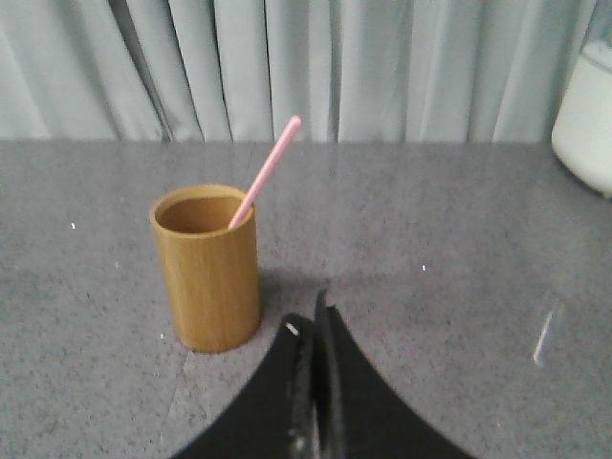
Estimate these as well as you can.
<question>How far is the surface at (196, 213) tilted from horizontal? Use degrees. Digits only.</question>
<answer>90</answer>
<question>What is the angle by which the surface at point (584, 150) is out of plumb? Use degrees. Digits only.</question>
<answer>1</answer>
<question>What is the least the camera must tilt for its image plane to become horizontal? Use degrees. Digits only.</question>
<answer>55</answer>
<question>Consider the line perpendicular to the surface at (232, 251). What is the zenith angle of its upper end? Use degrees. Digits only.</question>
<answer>87</answer>
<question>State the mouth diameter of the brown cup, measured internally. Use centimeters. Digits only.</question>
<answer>7.6</answer>
